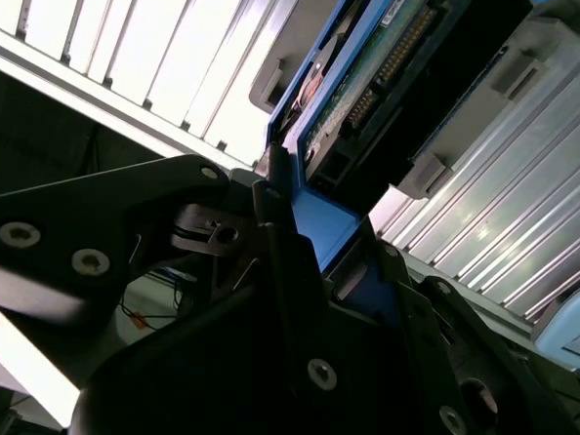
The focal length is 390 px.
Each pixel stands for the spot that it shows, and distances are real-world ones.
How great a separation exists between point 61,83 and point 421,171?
0.35 metres

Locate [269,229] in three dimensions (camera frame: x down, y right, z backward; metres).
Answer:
(0.003, -0.005, -0.094)

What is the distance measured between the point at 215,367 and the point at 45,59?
38.6 cm

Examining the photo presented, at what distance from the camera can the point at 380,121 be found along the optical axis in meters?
0.12

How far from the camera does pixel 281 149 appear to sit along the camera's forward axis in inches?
6.26

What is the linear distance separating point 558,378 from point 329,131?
206.9cm

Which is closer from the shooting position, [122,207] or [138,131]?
[122,207]

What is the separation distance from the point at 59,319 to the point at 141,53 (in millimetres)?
333

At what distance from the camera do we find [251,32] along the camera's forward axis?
33.1cm

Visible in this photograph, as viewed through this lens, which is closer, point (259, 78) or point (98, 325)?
point (98, 325)

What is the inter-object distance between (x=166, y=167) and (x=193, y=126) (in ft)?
0.95

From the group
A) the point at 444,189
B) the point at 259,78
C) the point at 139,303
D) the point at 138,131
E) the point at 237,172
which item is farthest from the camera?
the point at 139,303

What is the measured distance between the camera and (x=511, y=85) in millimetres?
325

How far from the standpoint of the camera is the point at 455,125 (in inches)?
14.27

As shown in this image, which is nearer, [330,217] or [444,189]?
[330,217]

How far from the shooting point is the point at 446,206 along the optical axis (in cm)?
41.8

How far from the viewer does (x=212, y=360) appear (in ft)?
0.21

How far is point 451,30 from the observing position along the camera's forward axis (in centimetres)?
10.4

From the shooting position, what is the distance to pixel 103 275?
0.220 ft

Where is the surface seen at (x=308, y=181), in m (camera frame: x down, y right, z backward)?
(-0.012, 0.006, -0.131)

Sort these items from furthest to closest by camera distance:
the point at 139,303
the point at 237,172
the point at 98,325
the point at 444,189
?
1. the point at 139,303
2. the point at 444,189
3. the point at 237,172
4. the point at 98,325

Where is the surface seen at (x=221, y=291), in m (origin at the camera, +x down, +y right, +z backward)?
(0.019, -0.018, -0.100)

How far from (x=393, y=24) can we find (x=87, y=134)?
130.3 centimetres
